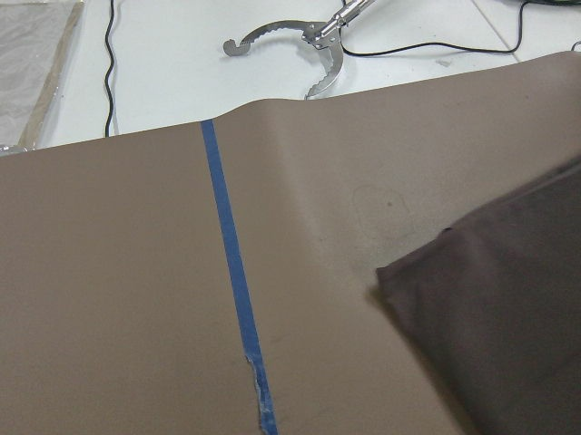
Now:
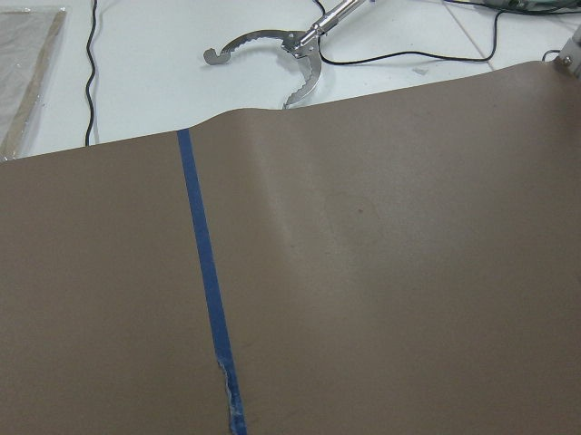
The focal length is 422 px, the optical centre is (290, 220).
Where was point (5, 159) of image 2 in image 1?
[25, 149]
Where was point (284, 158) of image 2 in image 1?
[310, 149]
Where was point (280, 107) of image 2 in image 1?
[302, 98]
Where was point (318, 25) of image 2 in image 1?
[339, 16]
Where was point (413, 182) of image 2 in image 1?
[444, 175]
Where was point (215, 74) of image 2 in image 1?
[235, 66]
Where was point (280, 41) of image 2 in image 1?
[300, 32]
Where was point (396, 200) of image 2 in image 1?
[426, 193]
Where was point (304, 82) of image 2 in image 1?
[325, 74]
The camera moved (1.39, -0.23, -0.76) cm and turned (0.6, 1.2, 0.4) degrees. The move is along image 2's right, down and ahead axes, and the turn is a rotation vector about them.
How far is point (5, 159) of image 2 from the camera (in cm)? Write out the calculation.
Match in image 1: (25, 149)
Lens distortion: small
Without the rotation = (25, 149) rotated by (-0.6, -1.2, -0.4) degrees = (12, 155)
Parallax in x = 12 - 5 = 7 px, too small to triangulate
Depth by eye ≈ 45.8 cm
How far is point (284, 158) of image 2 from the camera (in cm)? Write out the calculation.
Match in image 1: (310, 149)
Lens distortion: small
Without the rotation = (310, 149) rotated by (-0.6, -1.2, -0.4) degrees = (301, 153)
Parallax in x = 301 - 284 = 17 px
Pixels from centre = 301 - 290 = 11 px
Depth = (focal length * move right - pixels from centre * move ahead) / parallax = (422 * 1.39 - 11 * (-0.76)) / 17 = (586.58 - (-8.36)) / 17 = 594.94 / 17 = 35.0 cm
